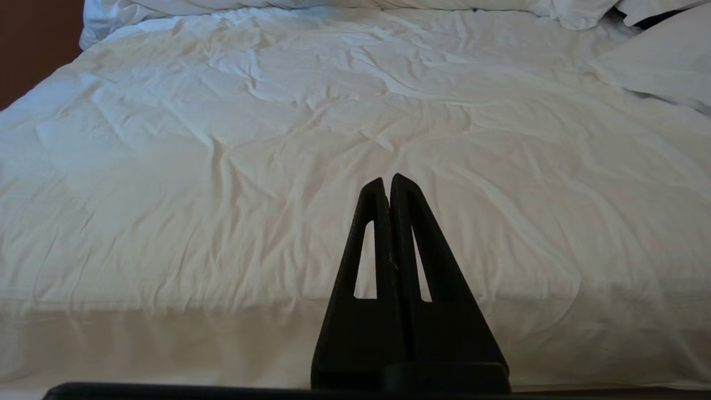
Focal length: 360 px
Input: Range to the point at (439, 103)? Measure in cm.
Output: 71.6 centimeters
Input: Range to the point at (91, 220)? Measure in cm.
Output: 49.9 centimeters
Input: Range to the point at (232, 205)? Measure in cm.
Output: 50.7 centimeters
